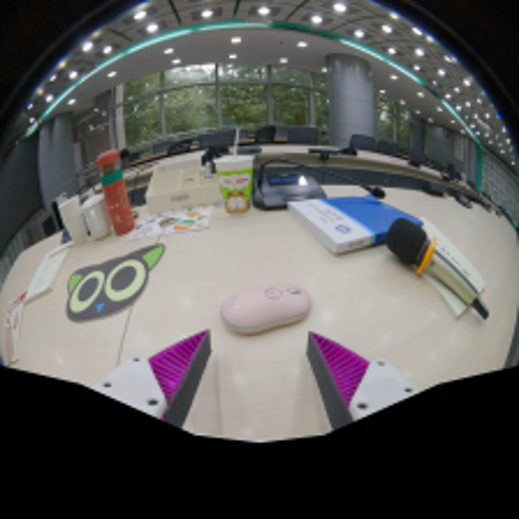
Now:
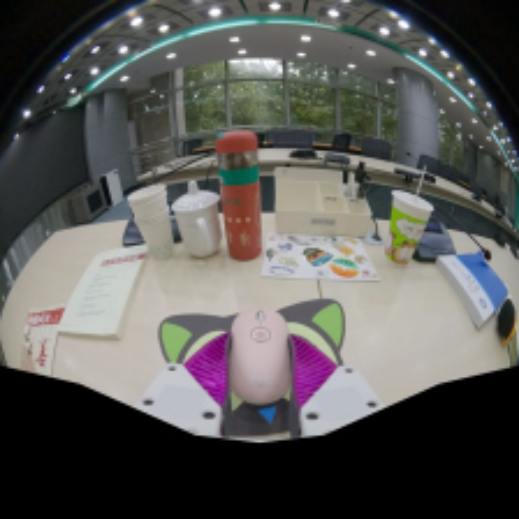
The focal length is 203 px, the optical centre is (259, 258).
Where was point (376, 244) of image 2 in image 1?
hidden
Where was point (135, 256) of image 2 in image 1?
[66, 247]
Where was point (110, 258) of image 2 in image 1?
[53, 253]
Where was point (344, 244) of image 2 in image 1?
[195, 211]
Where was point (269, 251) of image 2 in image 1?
[138, 226]
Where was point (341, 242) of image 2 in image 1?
[194, 210]
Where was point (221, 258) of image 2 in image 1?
[110, 236]
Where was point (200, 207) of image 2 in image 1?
[92, 203]
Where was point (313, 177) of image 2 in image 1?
[180, 167]
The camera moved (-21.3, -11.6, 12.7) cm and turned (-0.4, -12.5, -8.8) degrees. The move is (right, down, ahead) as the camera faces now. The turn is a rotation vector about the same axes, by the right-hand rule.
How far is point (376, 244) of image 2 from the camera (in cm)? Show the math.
In image 1: hidden, so can't triangulate
Depth ≈ 40.2 cm
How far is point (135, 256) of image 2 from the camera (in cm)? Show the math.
In image 1: (66, 247)
Lens distortion: too large to triangulate
Depth ≈ 38.1 cm
